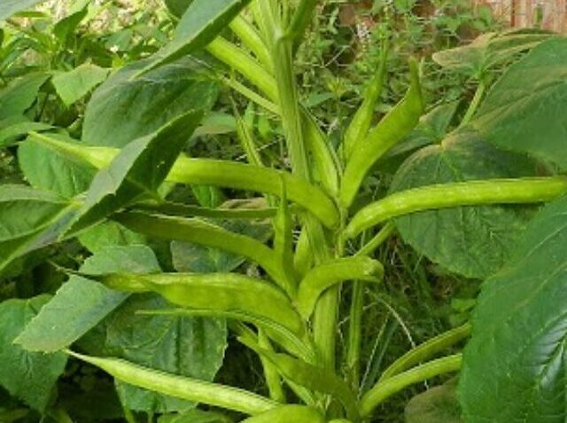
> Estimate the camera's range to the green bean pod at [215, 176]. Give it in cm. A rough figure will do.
49 cm
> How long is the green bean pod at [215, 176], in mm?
99 mm
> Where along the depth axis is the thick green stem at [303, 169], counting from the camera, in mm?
524 mm
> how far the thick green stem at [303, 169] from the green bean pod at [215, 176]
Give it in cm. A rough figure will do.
4 cm
